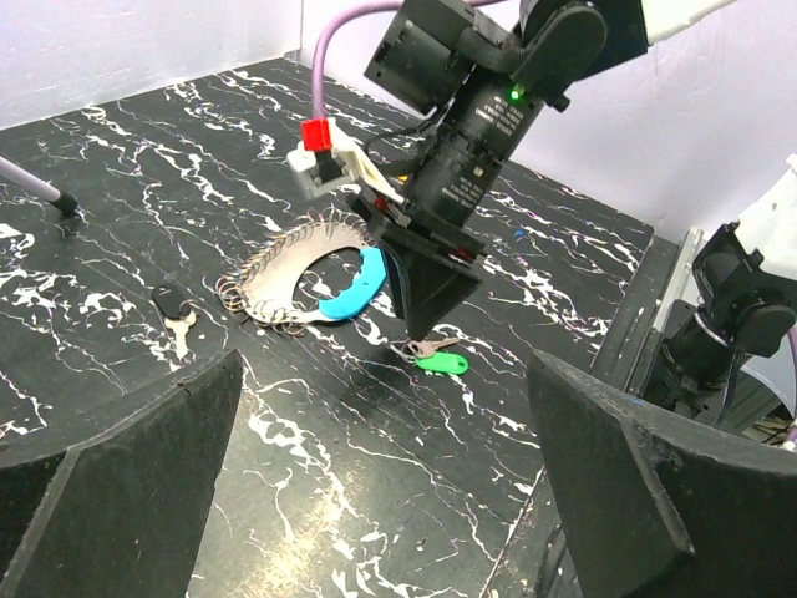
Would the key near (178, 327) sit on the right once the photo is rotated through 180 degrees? yes
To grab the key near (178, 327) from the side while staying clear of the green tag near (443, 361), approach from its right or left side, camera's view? left
